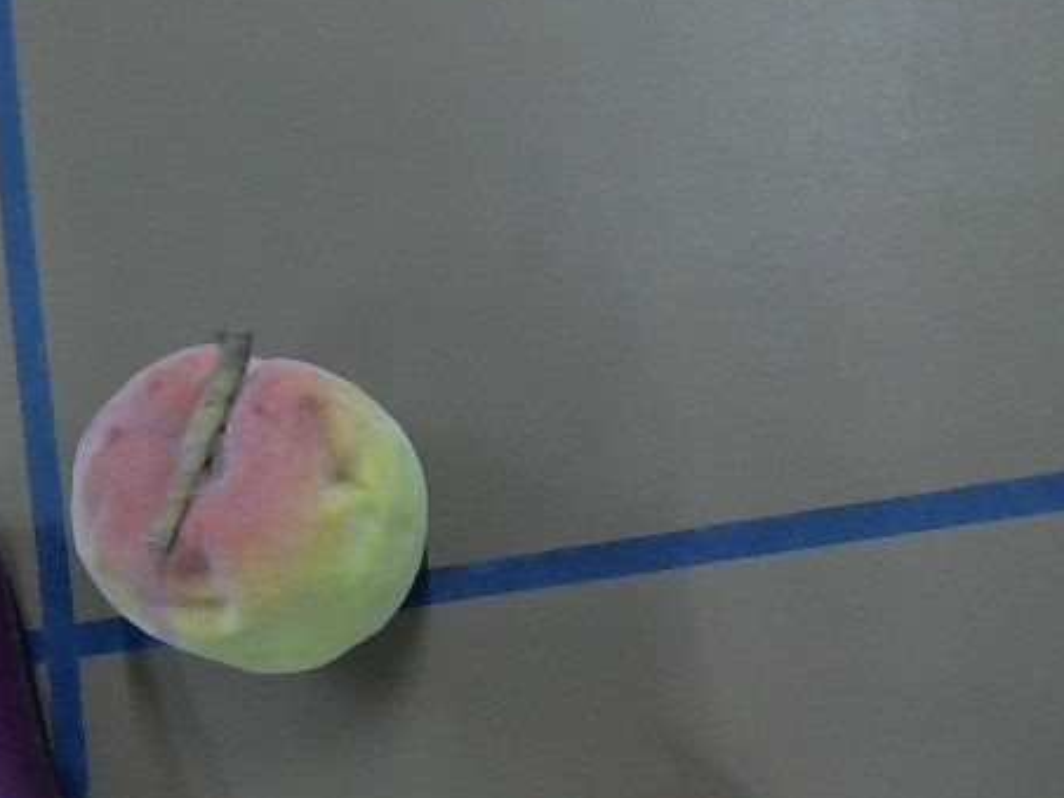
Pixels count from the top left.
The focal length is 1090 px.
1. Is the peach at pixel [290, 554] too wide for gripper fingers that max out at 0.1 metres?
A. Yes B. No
B
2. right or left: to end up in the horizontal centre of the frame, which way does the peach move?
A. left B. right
B
